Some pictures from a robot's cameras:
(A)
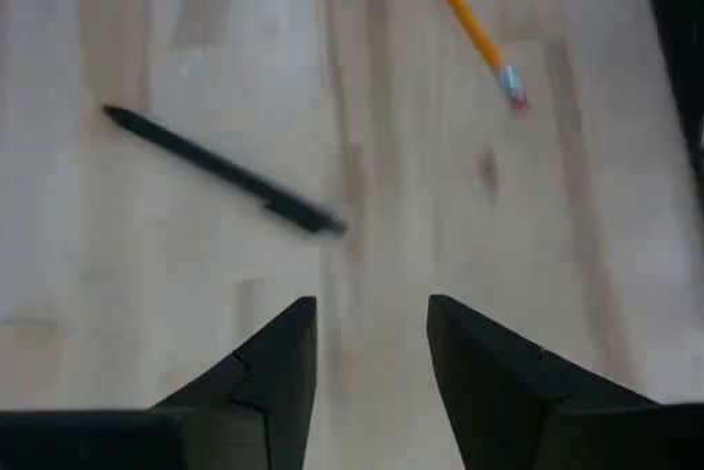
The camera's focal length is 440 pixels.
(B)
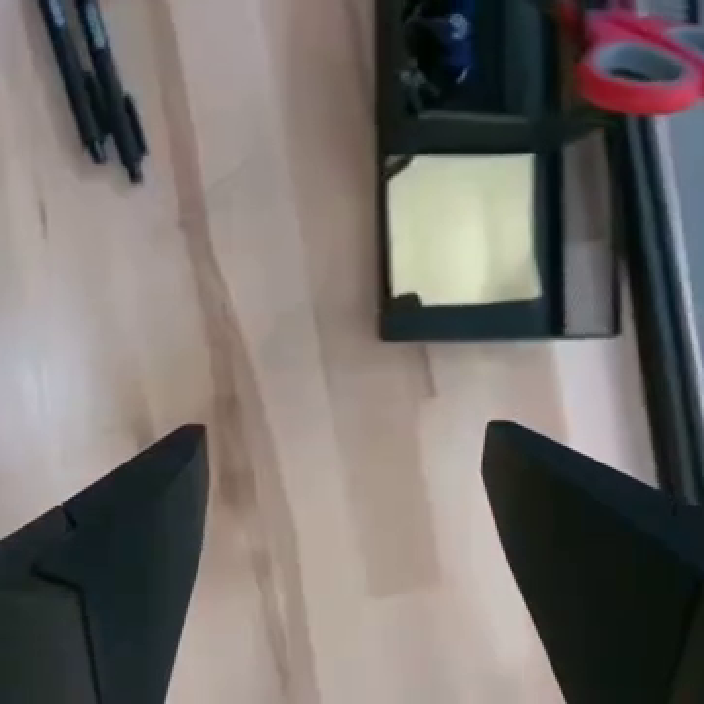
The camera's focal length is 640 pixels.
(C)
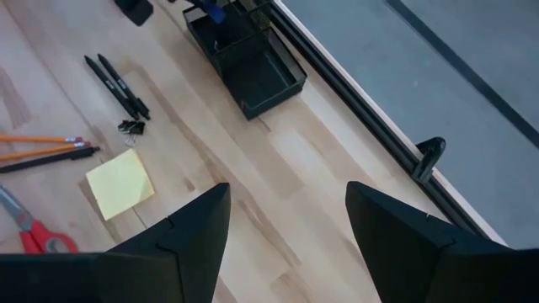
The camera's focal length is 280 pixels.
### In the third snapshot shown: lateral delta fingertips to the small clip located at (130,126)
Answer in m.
left: 0.221

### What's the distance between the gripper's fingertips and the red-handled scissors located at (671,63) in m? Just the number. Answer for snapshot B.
0.200

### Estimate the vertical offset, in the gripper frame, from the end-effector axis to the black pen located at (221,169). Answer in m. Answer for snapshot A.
up: 0.012

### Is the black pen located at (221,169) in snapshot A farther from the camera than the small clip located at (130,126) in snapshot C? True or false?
false

